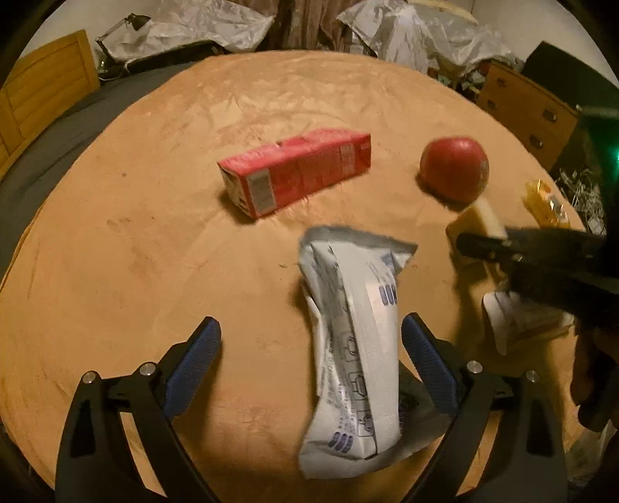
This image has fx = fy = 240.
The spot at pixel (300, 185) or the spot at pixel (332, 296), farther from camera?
the spot at pixel (300, 185)
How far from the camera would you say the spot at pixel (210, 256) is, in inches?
6.1 inches
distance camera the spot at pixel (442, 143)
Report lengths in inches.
7.0 inches
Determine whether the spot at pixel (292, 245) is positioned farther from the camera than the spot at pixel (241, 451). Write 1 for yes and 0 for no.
1
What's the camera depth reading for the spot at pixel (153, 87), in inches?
19.1 inches
